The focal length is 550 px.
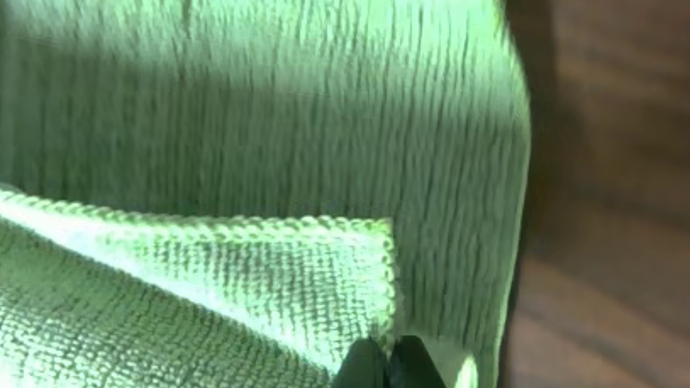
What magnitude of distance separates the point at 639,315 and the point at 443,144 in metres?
0.065

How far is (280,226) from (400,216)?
0.032 meters

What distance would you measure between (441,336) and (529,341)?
0.023 metres

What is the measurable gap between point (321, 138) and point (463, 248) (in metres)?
0.048

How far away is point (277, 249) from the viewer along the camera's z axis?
149 mm

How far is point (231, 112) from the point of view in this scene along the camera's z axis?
0.514ft

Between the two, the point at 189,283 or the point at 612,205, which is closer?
the point at 612,205

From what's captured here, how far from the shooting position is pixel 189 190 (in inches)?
6.42

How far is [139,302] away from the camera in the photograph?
0.541 ft

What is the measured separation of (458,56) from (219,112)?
0.068 m

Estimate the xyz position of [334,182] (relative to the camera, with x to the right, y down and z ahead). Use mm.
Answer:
(-2, -3, 150)

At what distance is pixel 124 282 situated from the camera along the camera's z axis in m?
0.168

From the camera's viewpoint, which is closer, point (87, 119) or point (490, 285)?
point (490, 285)

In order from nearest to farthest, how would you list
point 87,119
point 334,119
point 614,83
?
point 614,83, point 334,119, point 87,119

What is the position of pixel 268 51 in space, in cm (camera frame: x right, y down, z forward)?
(-2.1, -3.9, 15.1)

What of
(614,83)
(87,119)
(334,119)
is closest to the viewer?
(614,83)

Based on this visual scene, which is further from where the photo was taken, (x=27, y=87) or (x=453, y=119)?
(x=27, y=87)

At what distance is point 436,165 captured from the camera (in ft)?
0.466

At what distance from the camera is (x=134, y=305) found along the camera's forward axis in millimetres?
165

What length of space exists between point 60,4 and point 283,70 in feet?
0.246

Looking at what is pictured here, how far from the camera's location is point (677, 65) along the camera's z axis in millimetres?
122

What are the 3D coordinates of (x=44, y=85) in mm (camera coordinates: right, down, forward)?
(-92, -34, 174)

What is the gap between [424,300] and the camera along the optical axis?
147 mm
